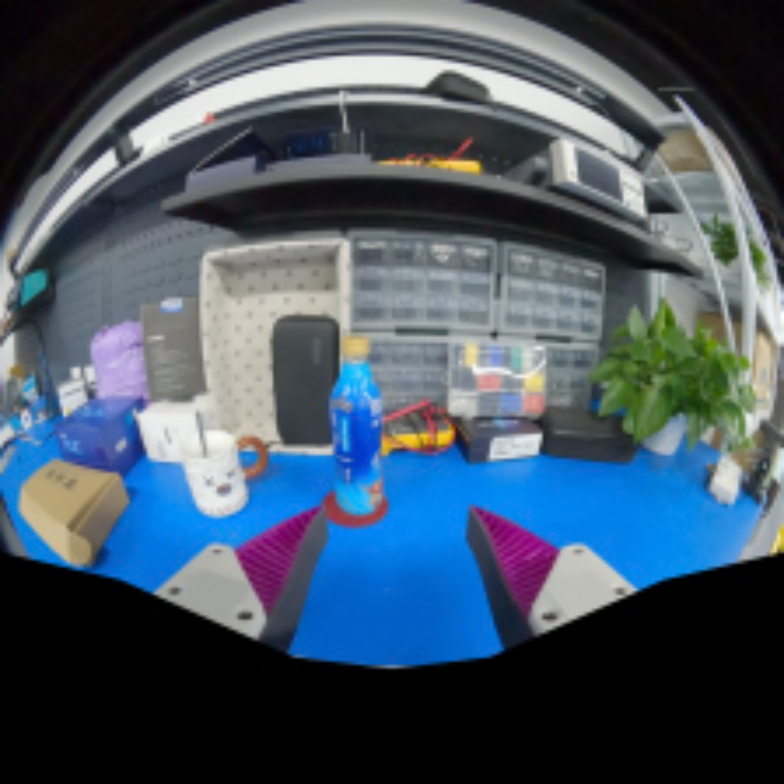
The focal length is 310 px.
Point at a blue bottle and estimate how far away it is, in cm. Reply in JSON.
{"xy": [355, 404], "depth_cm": 32.6}
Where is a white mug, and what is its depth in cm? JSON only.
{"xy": [215, 481], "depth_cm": 31.3}
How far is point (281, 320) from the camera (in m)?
0.444
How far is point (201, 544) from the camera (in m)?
0.282
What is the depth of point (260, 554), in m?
0.097
